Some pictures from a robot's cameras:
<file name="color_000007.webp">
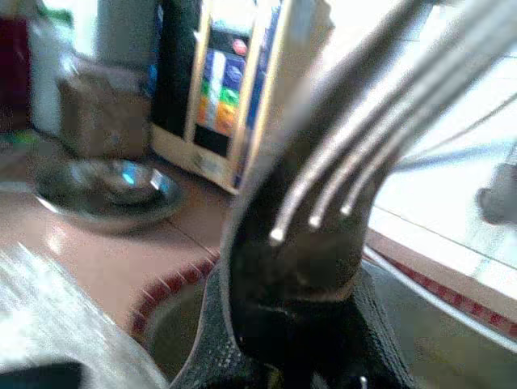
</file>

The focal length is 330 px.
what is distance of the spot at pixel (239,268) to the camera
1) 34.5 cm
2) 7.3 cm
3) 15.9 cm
2) 7.3 cm
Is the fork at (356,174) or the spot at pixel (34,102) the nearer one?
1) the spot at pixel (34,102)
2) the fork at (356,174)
2) the fork at (356,174)
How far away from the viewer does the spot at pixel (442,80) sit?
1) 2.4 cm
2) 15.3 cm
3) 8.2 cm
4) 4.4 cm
3) 8.2 cm
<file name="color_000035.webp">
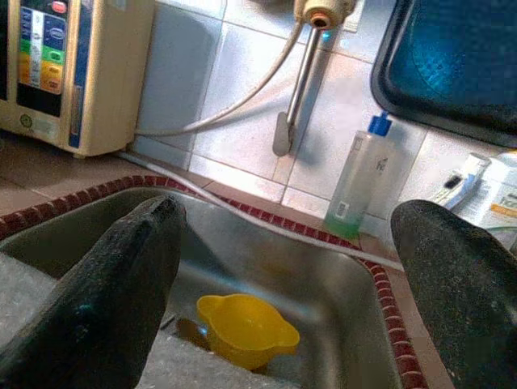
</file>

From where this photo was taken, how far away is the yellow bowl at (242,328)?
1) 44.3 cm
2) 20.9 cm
1) 44.3 cm
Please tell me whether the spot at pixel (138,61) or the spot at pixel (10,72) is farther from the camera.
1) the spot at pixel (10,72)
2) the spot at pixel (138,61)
2) the spot at pixel (138,61)
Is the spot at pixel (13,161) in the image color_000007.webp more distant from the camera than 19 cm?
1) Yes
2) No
1) Yes
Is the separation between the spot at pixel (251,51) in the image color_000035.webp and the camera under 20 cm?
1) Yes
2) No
2) No
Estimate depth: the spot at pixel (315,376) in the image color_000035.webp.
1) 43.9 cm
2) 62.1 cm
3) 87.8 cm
1) 43.9 cm
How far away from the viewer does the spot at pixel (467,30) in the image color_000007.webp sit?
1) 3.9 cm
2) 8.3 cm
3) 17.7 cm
2) 8.3 cm
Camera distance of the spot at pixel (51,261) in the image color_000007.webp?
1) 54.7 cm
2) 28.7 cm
2) 28.7 cm
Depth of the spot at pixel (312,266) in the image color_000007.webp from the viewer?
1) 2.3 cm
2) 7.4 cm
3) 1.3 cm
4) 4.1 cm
2) 7.4 cm
